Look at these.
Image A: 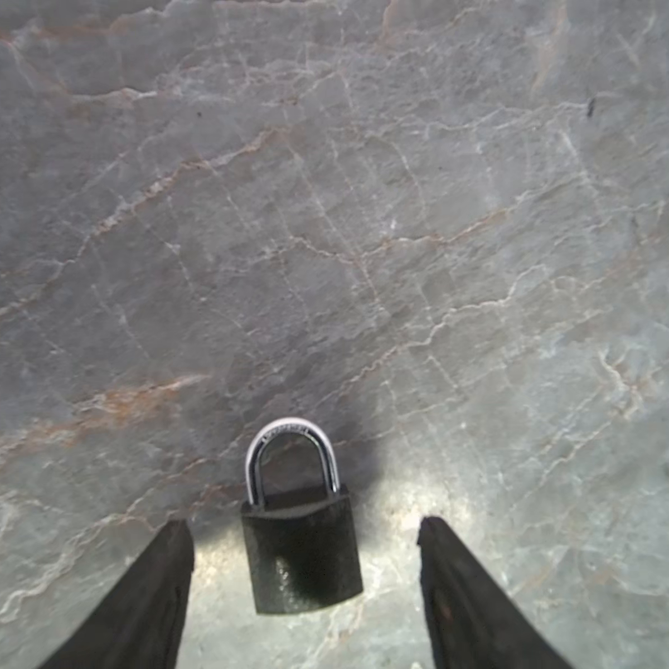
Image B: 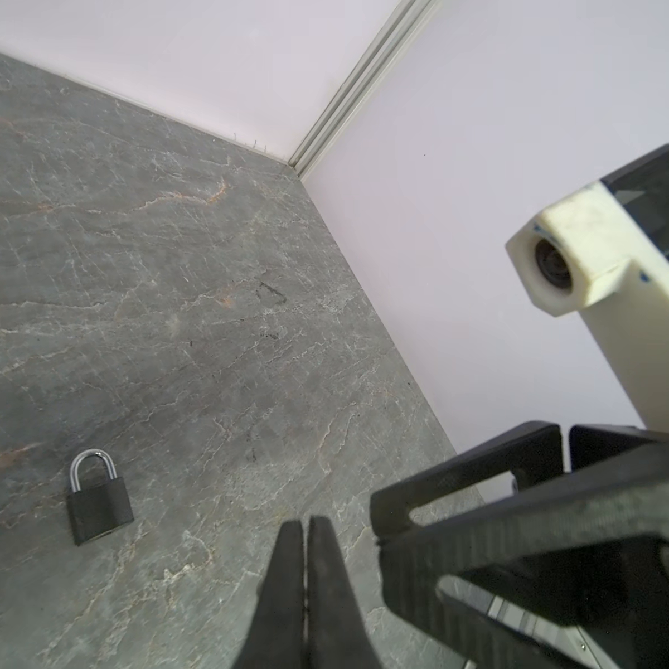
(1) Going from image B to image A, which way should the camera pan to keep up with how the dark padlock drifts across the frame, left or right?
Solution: right
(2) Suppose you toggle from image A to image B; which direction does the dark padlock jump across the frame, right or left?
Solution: left
